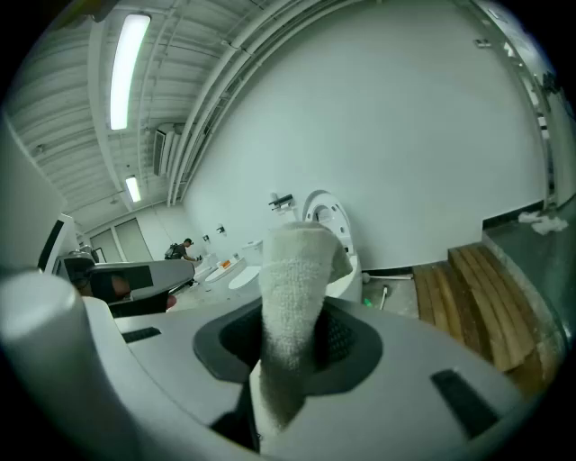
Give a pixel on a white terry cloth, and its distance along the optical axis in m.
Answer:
[292,288], 0.070 m

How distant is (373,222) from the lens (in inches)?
41.13

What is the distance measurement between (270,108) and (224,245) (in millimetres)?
2623

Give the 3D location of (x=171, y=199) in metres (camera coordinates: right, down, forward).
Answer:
(-3.592, -0.884, 3.321)

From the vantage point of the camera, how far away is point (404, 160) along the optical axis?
0.751 metres

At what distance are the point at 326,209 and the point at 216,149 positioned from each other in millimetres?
2017

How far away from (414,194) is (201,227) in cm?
418.4

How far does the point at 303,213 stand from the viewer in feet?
3.886

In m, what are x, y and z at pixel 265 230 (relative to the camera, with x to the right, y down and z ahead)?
(-0.320, 0.023, 1.835)

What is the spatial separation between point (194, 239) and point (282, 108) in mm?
4185

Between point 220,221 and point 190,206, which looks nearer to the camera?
point 220,221

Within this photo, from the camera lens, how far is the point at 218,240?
2.915m

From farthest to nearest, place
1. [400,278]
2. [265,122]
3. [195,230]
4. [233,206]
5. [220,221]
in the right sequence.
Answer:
[195,230] → [220,221] → [233,206] → [265,122] → [400,278]

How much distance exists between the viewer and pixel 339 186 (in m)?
1.108

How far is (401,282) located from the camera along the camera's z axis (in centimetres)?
93.6

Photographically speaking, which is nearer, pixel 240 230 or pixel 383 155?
pixel 383 155

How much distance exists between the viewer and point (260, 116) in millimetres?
1255

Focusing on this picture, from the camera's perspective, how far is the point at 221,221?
8.143 feet
